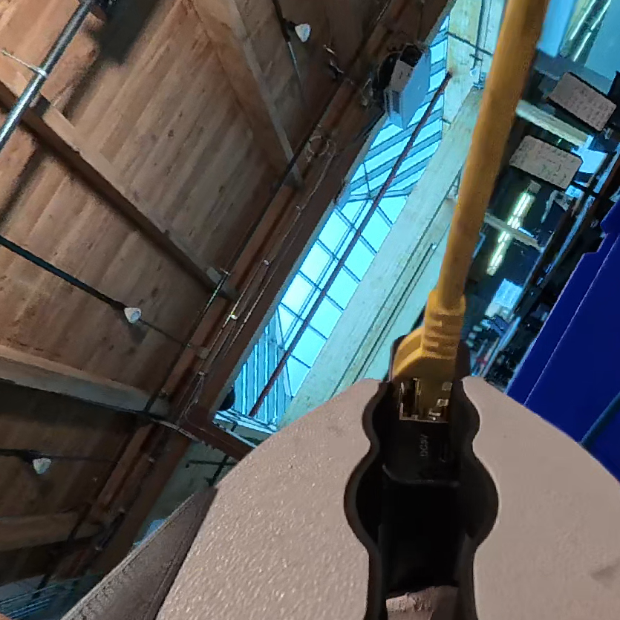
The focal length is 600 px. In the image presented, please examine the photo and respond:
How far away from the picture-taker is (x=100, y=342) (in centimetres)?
499.4

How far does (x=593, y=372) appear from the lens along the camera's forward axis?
0.31 metres

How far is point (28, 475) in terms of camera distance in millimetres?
4864

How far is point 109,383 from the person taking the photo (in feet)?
15.79

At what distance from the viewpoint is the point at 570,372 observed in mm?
316
